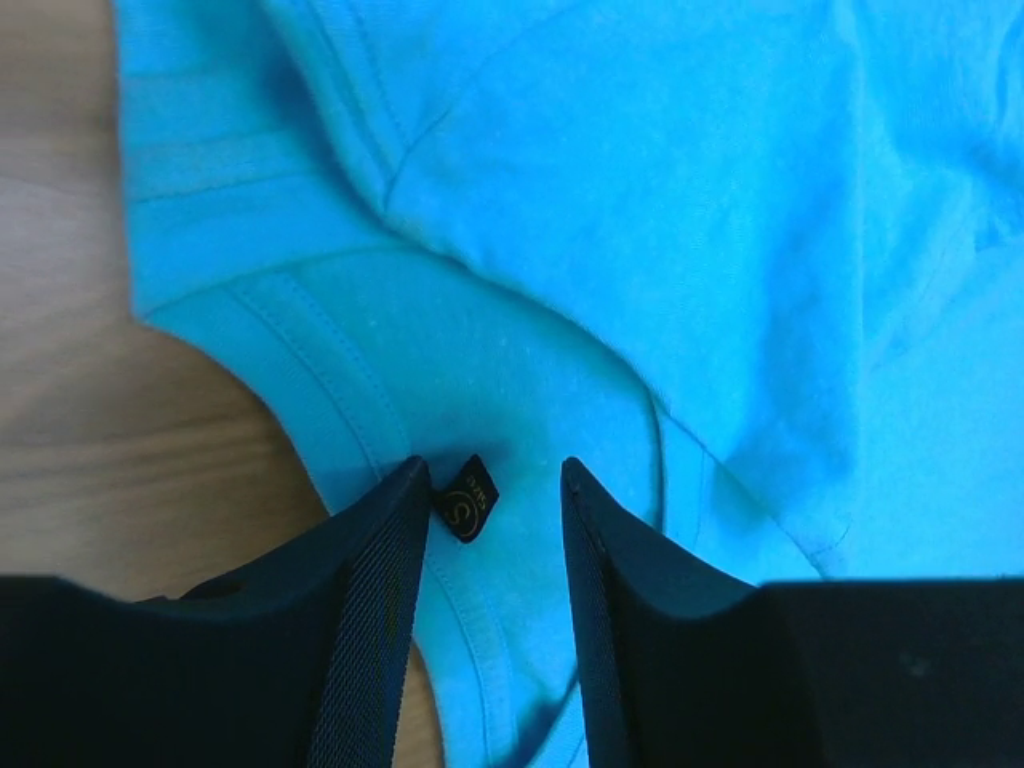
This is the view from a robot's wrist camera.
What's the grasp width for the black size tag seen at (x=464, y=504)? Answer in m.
0.015 meters.
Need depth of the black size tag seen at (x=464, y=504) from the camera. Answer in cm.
15.1 centimeters.
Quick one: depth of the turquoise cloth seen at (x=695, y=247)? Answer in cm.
17.0 centimeters.
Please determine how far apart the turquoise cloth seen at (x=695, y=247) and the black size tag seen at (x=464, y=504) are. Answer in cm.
9.2 centimeters.
